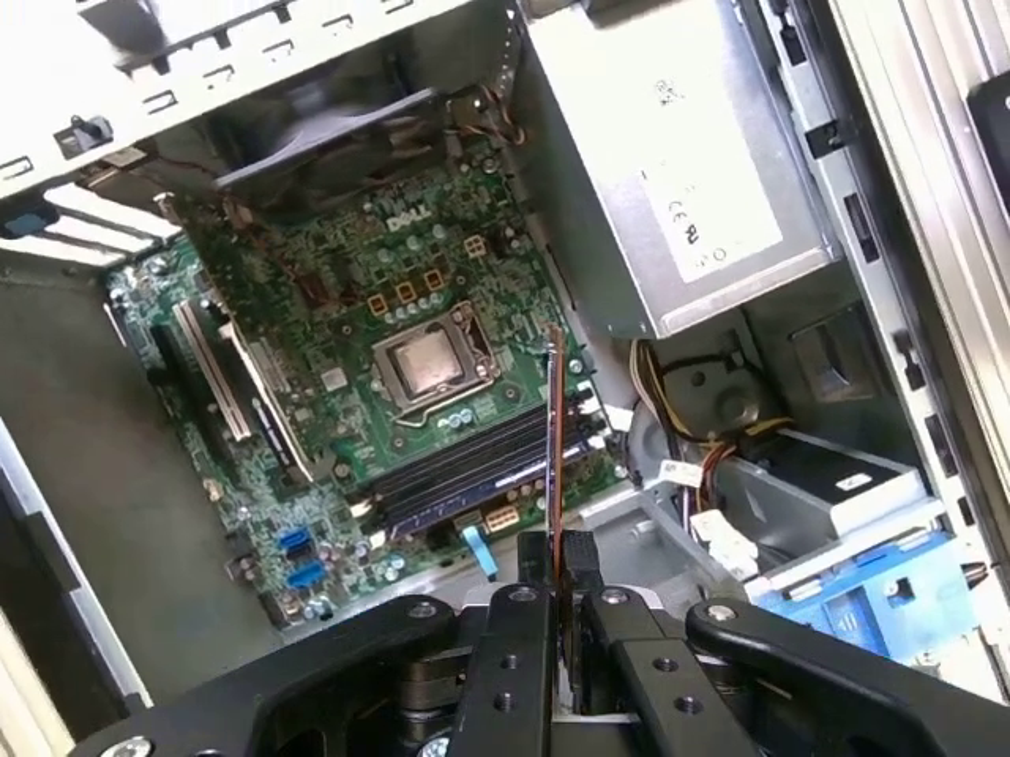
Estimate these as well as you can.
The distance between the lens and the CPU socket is 15 inches.
